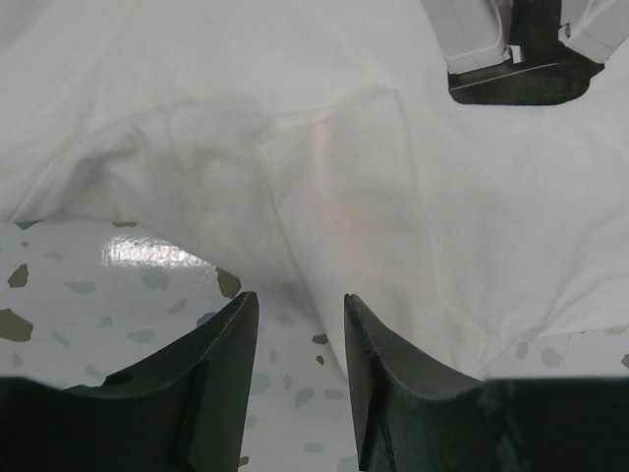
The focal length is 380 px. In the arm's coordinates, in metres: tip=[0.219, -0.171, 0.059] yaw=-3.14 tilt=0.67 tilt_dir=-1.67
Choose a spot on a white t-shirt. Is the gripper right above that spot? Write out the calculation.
White t-shirt: at (393, 197)
Going straight down, the gripper lands at: (295, 269)
Error right in the picture ≈ 0.050 m
Error up in the picture ≈ 0.038 m
Picture right, in the arm's axes = (cos(yaw), sin(yaw)) = (cos(-3.14), sin(-3.14)) = (-1.000, -0.002)
Picture up, in the arm's axes = (-sin(yaw), cos(yaw)) = (0.002, -1.000)
Move = error right × picture right + error up × picture up = 0.050 × (-1.000, -0.002) + 0.038 × (0.002, -1.000) = (-0.050, -0.038) m
New position = tip + move = (0.219, -0.171) + (-0.050, -0.038) = (0.169, -0.209) m
Length of the move = √((-0.050)² + (-0.038)²) = 0.063 m
Lined up (within 0.02 m)? 0.063 ≥ 0.02, so no
